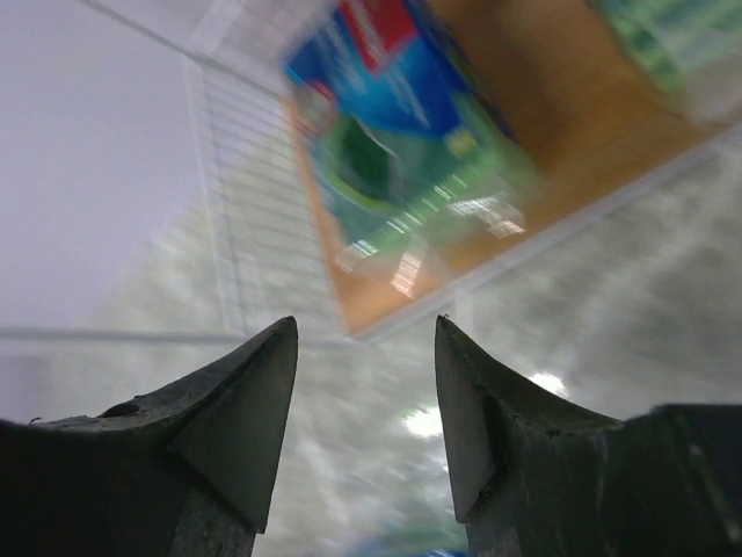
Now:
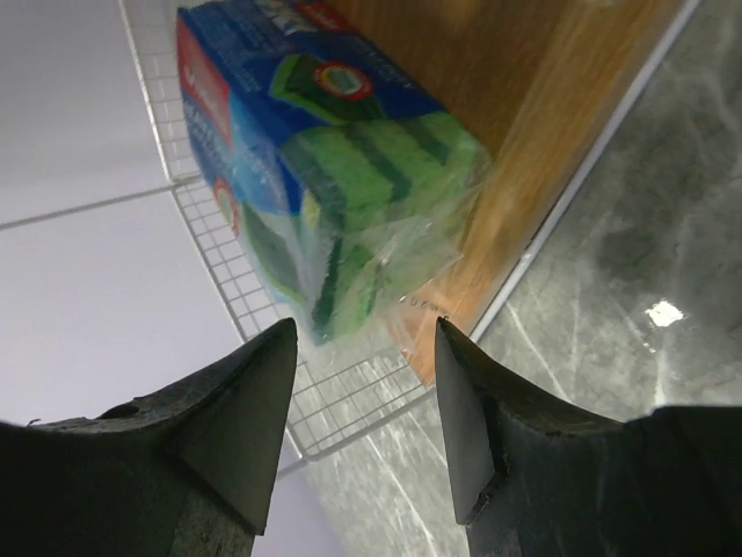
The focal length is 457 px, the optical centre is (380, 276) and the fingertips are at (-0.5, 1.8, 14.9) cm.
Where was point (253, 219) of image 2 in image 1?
[352, 129]
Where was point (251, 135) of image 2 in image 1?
[415, 67]
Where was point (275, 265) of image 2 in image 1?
[357, 170]
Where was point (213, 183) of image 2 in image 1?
[309, 85]
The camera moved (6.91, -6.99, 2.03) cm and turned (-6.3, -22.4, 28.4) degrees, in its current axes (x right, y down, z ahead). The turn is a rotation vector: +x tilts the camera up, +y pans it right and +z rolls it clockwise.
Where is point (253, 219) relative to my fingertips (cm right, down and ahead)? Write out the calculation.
Same point in image 1: (352, 129)
Lens distortion: small
Without the rotation = (352, 129) rotated by (6.3, 22.4, -28.4) degrees = (445, 57)
Disparity in x = 445 - 253 = 192 px
Pixels from centre = 445 - 380 = 65 px
Depth = (focal length · move right - pixels from centre · move ahead) / disparity = (457 · 6.91 - 65 · 2.03) / 192 = (3157.87 - 131.95) / 192 = 3025.92 / 192 = 15.8 cm
Right of the camera = (x - centre x) · depth / focal length = (253 - 380) · 15.8 / 457 = -4.4 cm
Down from the camera = (y - centre y) · depth / focal length = (219 - 276) · 15.8 / 457 = -2.0 cm
From the fingertips = (right, down, depth) - fingertips = (-4.4, -2.0, 15.8) - (-0.5, 1.8, 14.9) = (-3.9, -3.8, 0.9) cm
Between the fingers? no
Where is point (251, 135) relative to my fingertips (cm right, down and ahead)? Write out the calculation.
Same point in image 1: (415, 67)
Lens distortion: small
Without the rotation = (415, 67) rotated by (6.3, 22.4, -28.4) degrees = (472, -49)
Disparity in x = 472 - 251 = 221 px
Pixels from centre = 472 - 380 = 92 px
Depth = (focal length · move right - pixels from centre · move ahead) / disparity = (457 · 6.91 - 92 · 2.03) / 221 = (3157.87 - 186.76) / 221 = 2971.11 / 221 = 13.4 cm
Right of the camera = (x - centre x) · depth / focal length = (251 - 380) · 13.4 / 457 = -3.8 cm
Down from the camera = (y - centre y) · depth / focal length = (135 - 276) · 13.4 / 457 = -4.1 cm
From the fingertips = (right, down, depth) - fingertips = (-3.8, -4.1, 13.4) - (-0.5, 1.8, 14.9) = (-3.3, -5.9, -1.5) cm
Between the fingers? no
